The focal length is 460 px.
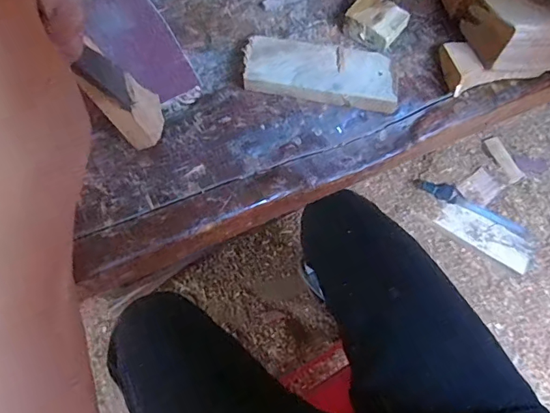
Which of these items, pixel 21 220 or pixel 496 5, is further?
pixel 496 5

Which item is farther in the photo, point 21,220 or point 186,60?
point 186,60

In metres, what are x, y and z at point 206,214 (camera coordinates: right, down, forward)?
(-0.041, 0.004, 0.275)

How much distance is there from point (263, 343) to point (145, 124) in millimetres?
927

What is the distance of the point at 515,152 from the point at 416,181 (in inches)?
13.83

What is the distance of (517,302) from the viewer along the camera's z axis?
1214 mm

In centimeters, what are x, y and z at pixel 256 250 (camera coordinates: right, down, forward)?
(-4.9, 10.8, 120.0)

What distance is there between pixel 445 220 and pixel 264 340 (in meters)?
0.57

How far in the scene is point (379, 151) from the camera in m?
0.31

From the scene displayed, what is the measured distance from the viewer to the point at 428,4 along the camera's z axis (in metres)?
0.34

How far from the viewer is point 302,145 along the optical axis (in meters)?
0.30

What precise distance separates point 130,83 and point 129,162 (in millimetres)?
50

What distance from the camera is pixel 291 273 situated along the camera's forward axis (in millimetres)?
1188

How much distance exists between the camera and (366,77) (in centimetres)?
29.7

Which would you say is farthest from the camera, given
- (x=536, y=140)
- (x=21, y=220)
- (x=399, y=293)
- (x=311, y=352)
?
(x=536, y=140)

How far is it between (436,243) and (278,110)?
1045 millimetres

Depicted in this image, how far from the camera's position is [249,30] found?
0.33 meters

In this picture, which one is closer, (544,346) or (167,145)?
(167,145)

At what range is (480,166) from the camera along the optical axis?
128.6cm

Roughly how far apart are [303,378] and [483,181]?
71.5 cm

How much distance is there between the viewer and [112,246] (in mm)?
264

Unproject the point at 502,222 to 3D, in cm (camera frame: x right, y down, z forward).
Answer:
(62.2, 3.9, 126.9)

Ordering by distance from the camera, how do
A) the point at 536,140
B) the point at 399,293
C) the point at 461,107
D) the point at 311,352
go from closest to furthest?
the point at 461,107, the point at 399,293, the point at 311,352, the point at 536,140
